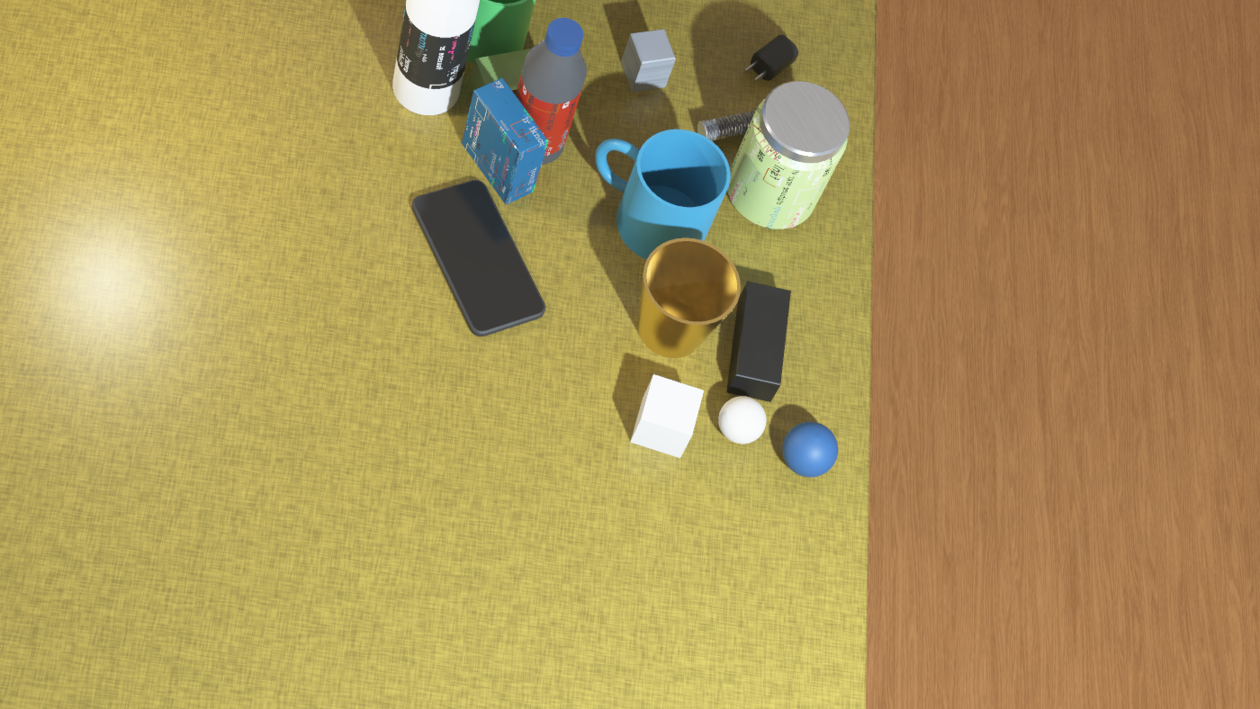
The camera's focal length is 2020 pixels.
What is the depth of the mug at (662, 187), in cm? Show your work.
Actual span ≈ 9.6 cm
Edges: (621, 201), (728, 166)
Span in the image = √((728 − 621)² + (201 − 166)²) = 113 px
Depth = focal length × actual span ÷ span in the image = 2020 × 9.6 ÷ 113 = 171.6 cm
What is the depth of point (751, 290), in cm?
172.6
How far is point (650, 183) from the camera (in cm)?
178.7
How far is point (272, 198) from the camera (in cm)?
171.3
